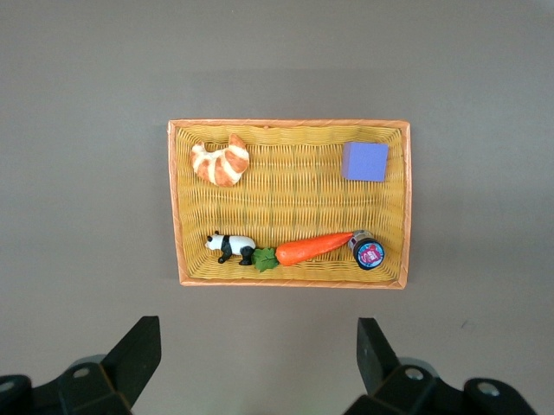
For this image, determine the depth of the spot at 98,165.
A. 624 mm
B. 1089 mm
A
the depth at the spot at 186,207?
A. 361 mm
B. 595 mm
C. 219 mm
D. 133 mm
B
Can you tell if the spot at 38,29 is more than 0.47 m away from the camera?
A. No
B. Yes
B
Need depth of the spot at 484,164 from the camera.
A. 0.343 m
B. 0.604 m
B
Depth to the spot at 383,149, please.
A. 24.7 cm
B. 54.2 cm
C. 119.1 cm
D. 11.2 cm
B
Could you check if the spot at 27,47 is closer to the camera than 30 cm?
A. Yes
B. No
B
